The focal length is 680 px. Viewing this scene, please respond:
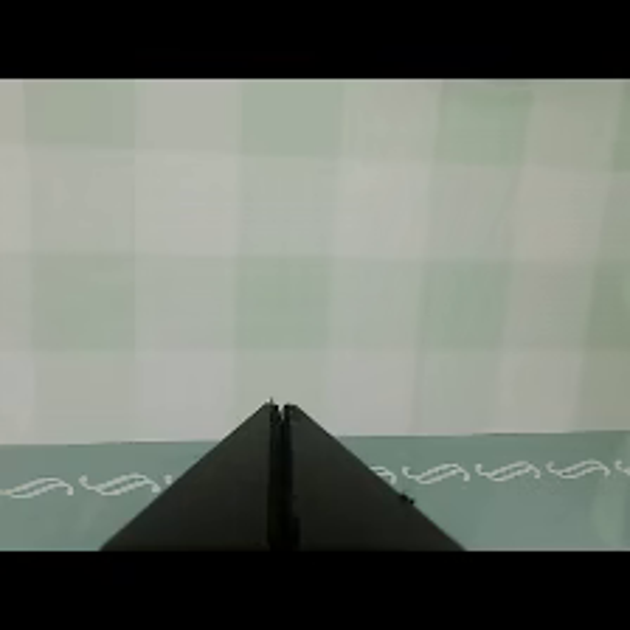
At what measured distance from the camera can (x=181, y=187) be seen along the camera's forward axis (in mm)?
263

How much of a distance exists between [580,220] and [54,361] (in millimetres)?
227

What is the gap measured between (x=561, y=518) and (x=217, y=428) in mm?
168

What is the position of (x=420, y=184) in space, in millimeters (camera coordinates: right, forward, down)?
(52, 277, -58)

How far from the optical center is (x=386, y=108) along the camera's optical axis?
0.27 m

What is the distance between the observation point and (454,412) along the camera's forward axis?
29.9cm

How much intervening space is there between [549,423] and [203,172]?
0.19 metres

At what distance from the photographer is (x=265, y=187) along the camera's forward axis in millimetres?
268

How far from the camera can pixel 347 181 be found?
10.72 inches

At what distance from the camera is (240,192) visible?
267 millimetres

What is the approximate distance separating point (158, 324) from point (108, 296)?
0.02 meters

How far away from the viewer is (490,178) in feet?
0.92

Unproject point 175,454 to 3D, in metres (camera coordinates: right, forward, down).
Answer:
(-0.050, 0.284, 0.054)

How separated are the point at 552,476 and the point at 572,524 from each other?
27mm

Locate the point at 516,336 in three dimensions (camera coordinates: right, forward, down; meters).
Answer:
(0.097, 0.296, 0.004)

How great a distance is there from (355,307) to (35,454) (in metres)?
0.14

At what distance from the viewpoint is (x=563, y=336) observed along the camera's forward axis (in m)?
0.30

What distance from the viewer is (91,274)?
26.5 centimetres
